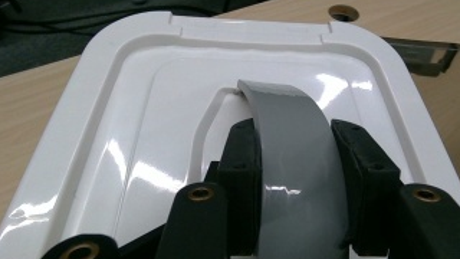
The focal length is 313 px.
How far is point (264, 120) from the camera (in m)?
0.09
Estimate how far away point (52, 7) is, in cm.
153.1
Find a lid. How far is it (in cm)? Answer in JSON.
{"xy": [138, 110], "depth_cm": 15.8}
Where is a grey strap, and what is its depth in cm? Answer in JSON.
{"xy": [289, 124], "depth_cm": 9.4}
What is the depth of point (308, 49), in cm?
18.5
